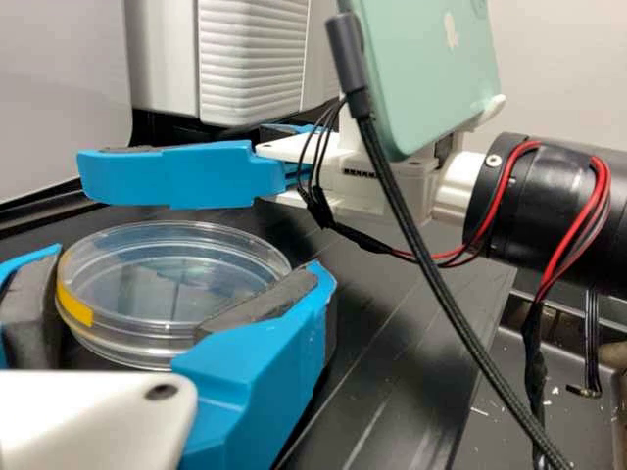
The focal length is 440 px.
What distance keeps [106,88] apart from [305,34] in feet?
0.680

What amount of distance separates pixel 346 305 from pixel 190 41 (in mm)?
244

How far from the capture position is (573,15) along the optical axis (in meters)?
0.508

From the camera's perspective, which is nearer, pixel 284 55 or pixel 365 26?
pixel 365 26

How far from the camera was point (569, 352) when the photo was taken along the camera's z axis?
46.4 cm

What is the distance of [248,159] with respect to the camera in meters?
0.223

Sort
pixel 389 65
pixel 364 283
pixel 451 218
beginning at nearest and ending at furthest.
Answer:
pixel 389 65
pixel 451 218
pixel 364 283

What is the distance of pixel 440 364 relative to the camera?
19.2 cm

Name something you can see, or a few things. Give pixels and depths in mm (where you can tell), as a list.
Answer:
- table (387, 363): 189 mm
- petri dish (148, 295)

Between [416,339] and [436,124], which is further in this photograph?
[416,339]

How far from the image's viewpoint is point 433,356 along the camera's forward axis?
19.6cm

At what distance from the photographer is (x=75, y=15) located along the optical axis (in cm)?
28.0

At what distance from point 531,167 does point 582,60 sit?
0.457 m

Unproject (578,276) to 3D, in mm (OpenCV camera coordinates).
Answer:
(103, 17, 170)

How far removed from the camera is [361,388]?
0.572 ft

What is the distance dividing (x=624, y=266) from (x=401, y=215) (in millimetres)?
92

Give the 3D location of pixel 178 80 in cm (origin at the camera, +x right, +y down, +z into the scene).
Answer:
(-10.6, -12.2, 35.8)

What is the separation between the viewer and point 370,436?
15.5cm
